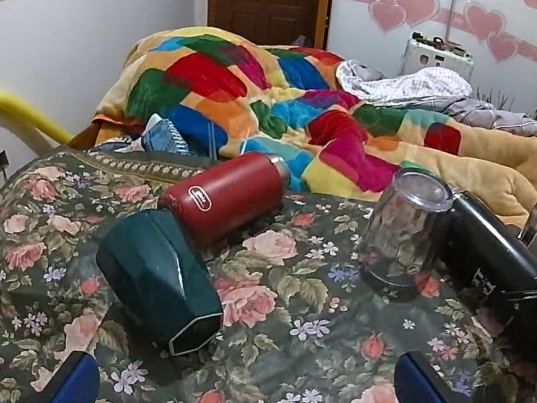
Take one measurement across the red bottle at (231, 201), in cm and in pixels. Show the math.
Physical size ≈ 5.8 cm
Edge pixels: (212, 167), (245, 224)
Apparent size = sqrt((245 - 212)^2 + (224 - 167)^2) = 66 px
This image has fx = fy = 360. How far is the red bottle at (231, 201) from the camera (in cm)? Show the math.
Distance = focal length * physical size / apparent size = 360 * 5.8 / 66 = 31.6 cm
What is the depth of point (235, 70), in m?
0.724
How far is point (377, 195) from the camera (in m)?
0.537
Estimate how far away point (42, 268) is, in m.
0.328
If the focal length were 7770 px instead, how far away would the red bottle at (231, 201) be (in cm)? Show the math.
Distance = focal length * physical size / apparent size = 7770 * 5.8 / 66 = 682.8 cm
